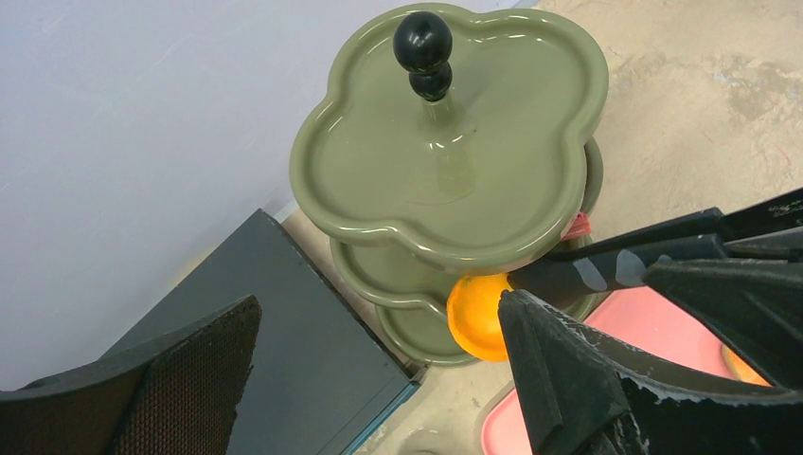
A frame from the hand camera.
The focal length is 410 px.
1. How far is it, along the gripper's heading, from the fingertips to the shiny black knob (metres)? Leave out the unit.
0.12
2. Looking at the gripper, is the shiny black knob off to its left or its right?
right
